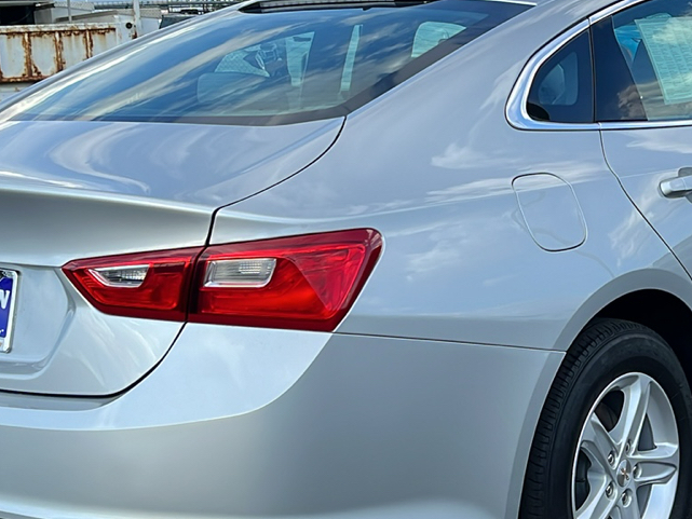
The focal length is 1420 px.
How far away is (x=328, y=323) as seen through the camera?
8.59ft

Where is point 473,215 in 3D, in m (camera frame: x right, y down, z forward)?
(0.26, -0.09, 2.90)

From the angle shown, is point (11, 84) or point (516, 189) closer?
point (516, 189)

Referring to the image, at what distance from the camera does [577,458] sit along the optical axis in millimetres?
3136

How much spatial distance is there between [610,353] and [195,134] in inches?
40.0

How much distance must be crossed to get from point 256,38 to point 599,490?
147cm

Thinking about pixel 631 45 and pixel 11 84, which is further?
pixel 11 84

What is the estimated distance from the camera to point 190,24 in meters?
4.15

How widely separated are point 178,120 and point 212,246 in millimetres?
620

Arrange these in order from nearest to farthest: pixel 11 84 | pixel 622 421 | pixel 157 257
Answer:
pixel 157 257 < pixel 622 421 < pixel 11 84

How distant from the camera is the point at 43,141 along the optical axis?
3161 millimetres

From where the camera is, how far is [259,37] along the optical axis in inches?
148

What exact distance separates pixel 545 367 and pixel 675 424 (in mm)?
638

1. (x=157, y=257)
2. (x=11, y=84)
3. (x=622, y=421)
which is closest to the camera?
(x=157, y=257)

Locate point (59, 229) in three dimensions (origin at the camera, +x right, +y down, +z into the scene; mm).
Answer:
(-546, -57, 2755)

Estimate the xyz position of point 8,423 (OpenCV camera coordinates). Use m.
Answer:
(-0.65, 0.32, 2.77)

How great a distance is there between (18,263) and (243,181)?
47 cm

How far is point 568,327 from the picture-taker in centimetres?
297

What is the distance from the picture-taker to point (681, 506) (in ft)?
11.4

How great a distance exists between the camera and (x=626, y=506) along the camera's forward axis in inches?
130

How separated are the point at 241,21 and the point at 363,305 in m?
1.55

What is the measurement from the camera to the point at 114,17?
627 inches
